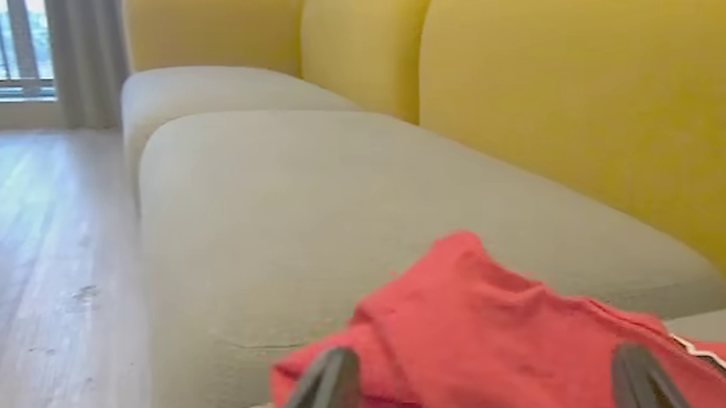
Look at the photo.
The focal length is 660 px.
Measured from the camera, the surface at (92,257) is 1681 millimetres away.
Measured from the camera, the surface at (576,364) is 182 millimetres away.
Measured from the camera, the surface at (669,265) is 644 millimetres away.
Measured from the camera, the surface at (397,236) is 647 millimetres away.
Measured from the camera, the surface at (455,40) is 1418 millimetres away.
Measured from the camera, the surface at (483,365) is 177 millimetres away.
